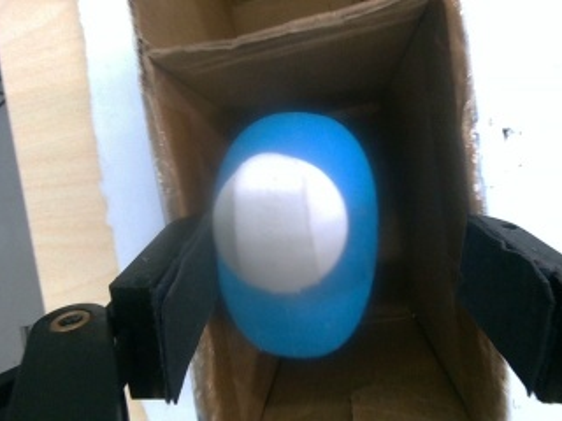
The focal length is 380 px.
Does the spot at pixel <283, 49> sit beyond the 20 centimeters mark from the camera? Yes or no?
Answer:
no
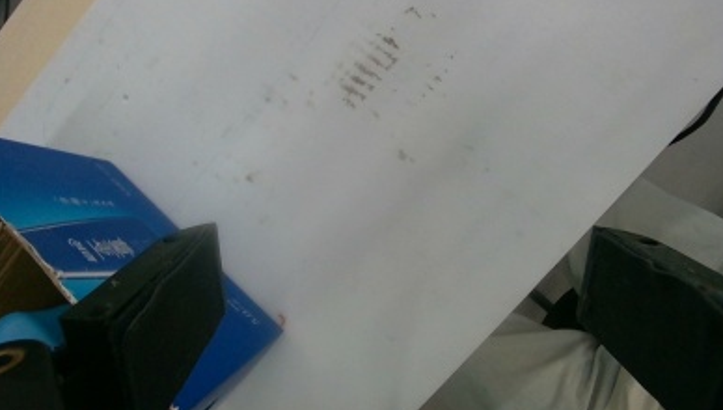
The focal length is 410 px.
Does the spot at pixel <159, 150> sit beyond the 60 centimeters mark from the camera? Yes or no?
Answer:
no
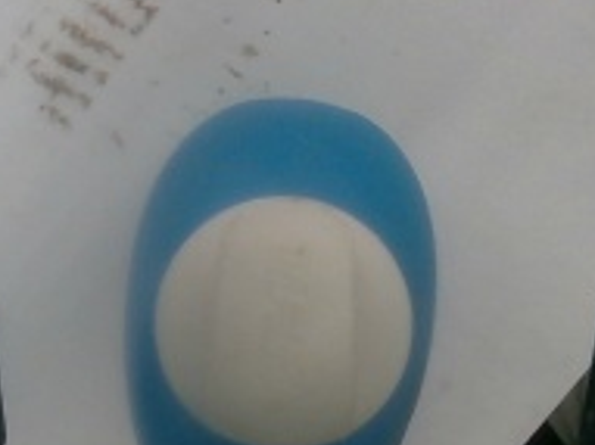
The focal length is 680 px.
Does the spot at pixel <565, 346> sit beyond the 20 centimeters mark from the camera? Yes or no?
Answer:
yes
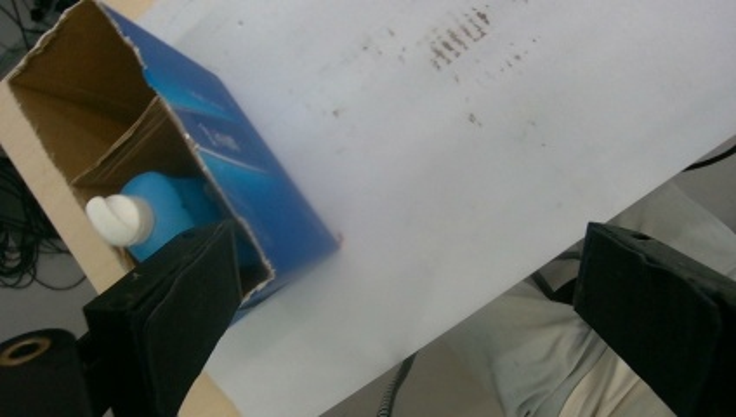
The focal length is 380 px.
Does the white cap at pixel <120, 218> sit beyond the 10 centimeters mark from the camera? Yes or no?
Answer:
yes
